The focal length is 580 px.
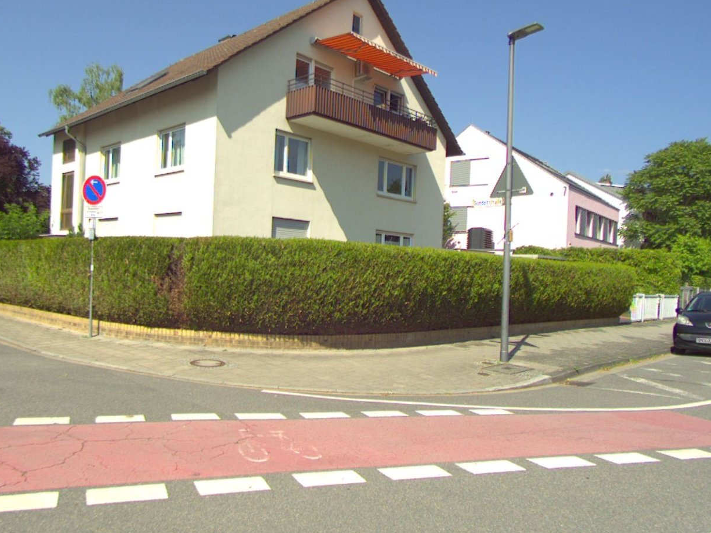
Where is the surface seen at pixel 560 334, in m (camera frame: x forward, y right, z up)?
(15.93, 5.18, -1.70)

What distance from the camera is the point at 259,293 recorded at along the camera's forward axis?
999cm

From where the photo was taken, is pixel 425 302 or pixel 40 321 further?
pixel 40 321

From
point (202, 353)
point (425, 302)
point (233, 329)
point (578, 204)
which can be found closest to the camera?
point (202, 353)

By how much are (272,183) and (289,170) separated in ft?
13.0

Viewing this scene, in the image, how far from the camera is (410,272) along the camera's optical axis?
11.2 metres

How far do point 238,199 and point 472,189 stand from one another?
23512mm

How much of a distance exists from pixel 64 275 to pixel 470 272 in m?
8.56

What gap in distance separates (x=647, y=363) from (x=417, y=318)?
4672 millimetres

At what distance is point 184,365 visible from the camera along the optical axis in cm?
853

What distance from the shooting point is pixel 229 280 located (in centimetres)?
986

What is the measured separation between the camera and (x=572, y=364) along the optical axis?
36.3 feet

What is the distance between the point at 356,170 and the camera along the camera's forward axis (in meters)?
21.8

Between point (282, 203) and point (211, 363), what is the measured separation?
10796 millimetres

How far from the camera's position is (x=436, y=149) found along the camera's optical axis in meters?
25.9

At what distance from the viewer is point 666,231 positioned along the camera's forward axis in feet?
144

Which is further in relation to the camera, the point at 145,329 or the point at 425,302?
the point at 425,302

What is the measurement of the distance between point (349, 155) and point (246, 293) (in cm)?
1248

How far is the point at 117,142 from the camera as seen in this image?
835 inches

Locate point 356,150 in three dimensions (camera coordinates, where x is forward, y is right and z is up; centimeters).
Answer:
(2185, -2, 413)

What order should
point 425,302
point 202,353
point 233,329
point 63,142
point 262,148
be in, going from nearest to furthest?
point 202,353 → point 233,329 → point 425,302 → point 262,148 → point 63,142

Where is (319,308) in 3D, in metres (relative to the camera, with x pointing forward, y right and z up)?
(10.31, -0.65, -0.71)
